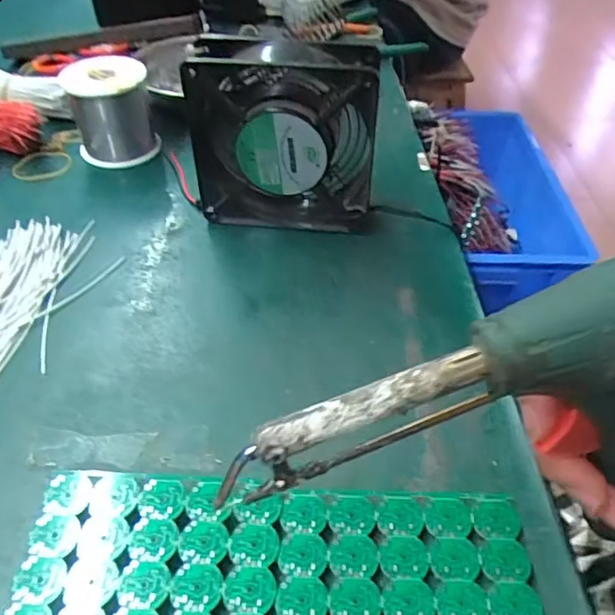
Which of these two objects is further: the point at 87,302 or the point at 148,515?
the point at 87,302

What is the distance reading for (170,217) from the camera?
0.428m

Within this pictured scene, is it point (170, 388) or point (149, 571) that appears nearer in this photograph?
point (149, 571)

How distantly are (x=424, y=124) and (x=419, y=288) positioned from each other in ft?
1.301

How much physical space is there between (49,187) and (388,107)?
315 millimetres

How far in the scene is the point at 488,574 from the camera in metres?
0.242

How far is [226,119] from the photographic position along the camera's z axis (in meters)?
0.368

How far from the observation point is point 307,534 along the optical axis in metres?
0.252

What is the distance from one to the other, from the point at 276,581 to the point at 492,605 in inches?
3.50

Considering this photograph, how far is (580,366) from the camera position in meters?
0.183

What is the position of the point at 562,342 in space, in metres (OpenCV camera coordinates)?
(0.081, 0.011, 0.182)

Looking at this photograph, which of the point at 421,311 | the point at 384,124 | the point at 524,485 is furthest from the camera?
the point at 384,124

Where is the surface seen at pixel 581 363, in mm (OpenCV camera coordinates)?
(87, 18, 183)

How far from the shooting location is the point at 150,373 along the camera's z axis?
1.058 ft

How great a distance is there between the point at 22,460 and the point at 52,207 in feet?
0.726

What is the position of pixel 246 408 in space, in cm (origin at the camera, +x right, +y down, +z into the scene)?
(-3.3, 5.4, 30.7)

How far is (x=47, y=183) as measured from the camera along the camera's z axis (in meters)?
0.459

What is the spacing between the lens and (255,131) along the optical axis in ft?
1.193

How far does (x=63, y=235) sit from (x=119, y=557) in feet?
0.815

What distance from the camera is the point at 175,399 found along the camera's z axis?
0.309 m

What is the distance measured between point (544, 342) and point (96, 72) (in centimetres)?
41.2

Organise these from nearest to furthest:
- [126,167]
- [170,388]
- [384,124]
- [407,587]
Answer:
[407,587] < [170,388] < [126,167] < [384,124]
